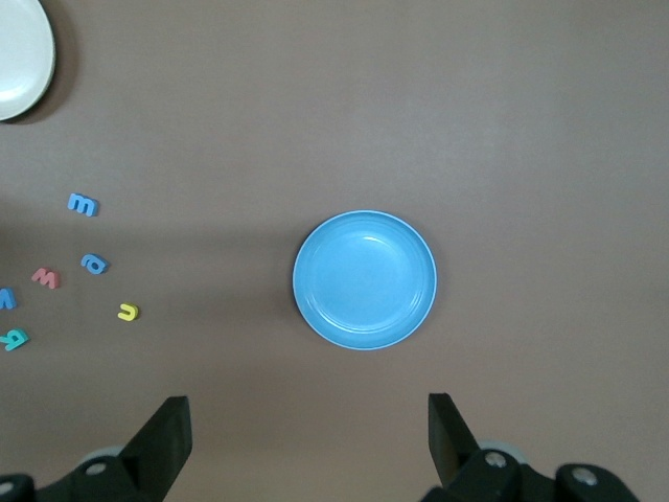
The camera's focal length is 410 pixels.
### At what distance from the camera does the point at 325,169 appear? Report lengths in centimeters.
55.8

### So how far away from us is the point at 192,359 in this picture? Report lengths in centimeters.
60.9

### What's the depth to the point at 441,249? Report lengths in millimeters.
569

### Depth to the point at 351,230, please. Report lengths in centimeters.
56.3

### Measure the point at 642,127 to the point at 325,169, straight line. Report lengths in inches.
16.8

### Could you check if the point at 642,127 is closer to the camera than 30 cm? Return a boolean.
false

